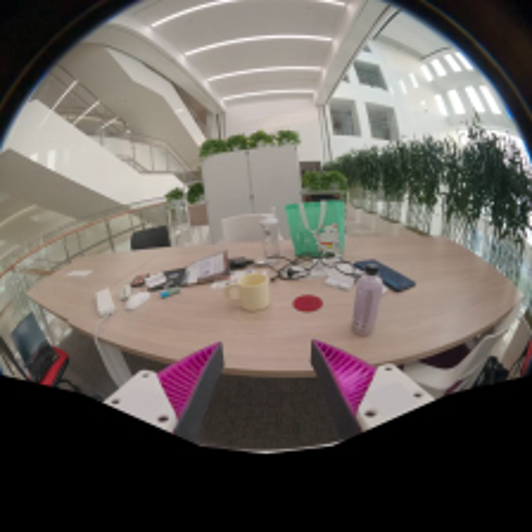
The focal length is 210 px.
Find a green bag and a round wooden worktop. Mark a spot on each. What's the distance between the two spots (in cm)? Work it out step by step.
Green bag: pixel (314, 226), depth ≈ 93.3 cm
Round wooden worktop: pixel (416, 321), depth ≈ 44.8 cm
Offset across the image ≈ 38.9 cm
Depth offset = 93.3 - 44.8 = 48.5 cm
Total distance = √(offset across the image² + depth offset²) = √(38.9² + 48.5²) = 62.2 cm
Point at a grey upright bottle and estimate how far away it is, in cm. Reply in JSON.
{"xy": [366, 302], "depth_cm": 41.8}
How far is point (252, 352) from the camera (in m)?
0.447
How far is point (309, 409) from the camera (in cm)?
114.5
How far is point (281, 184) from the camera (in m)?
3.090
